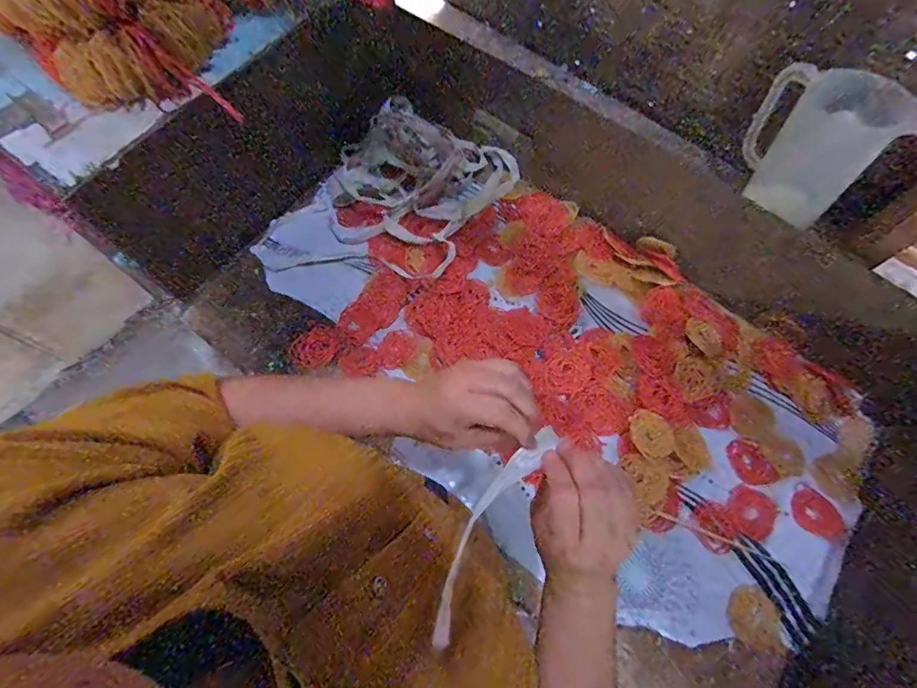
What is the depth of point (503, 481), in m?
0.293
